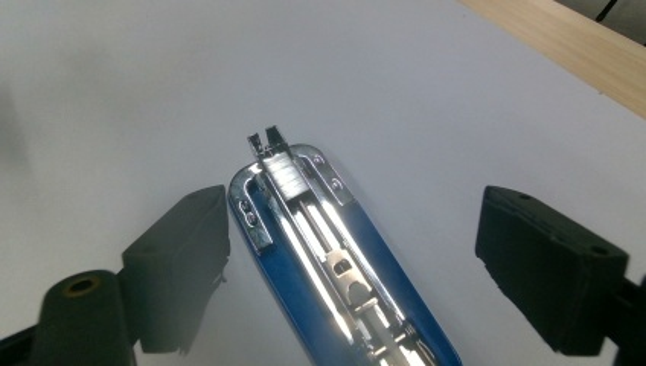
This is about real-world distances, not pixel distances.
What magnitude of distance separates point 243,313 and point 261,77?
0.519ft

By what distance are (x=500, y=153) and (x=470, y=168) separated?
22 millimetres

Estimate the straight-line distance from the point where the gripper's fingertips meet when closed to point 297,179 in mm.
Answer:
46

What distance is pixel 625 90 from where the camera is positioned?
0.781ft

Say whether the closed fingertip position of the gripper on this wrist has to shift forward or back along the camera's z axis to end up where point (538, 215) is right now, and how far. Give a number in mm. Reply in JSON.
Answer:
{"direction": "back", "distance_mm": 35}

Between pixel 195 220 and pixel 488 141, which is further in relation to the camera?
pixel 488 141

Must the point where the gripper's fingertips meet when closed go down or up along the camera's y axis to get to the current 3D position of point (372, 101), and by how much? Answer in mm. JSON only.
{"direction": "up", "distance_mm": 59}

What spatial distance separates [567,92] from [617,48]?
0.107m

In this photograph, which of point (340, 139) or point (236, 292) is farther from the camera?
point (340, 139)

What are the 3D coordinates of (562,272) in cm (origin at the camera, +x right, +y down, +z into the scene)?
(5.0, 1.9, 6.8)

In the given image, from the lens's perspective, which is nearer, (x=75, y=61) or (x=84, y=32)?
(x=75, y=61)

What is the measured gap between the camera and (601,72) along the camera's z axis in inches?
9.82

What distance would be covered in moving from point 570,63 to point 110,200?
1.107 ft

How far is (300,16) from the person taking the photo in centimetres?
27.1

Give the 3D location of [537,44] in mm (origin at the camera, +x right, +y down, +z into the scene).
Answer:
(176, -113, 269)

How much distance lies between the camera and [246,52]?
25.0 cm

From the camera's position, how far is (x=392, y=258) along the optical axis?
14.9 cm

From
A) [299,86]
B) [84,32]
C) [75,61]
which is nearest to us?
[299,86]

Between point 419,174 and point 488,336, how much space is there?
8.4 cm

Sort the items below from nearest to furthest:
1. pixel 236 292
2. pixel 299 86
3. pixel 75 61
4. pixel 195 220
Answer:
pixel 195 220
pixel 236 292
pixel 299 86
pixel 75 61

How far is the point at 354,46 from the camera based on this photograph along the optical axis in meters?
0.247

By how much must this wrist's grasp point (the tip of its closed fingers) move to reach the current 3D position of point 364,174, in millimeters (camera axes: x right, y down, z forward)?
(15, -11, 74)

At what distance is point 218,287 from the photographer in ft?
0.511

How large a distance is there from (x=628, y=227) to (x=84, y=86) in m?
0.345

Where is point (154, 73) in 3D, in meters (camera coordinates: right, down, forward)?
(-0.124, -0.080, 0.243)

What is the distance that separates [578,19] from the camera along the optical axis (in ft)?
0.936

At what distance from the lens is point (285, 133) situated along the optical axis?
0.672 feet
